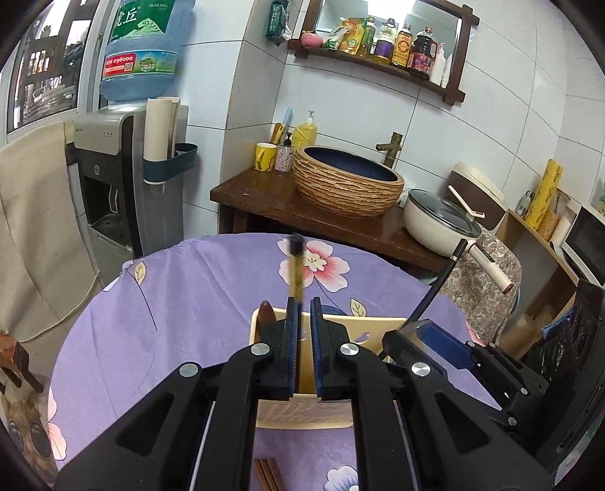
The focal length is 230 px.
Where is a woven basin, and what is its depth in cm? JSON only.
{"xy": [347, 184], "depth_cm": 60.4}
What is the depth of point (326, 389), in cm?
6.5
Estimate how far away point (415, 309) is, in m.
0.184
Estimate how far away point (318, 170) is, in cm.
62.2
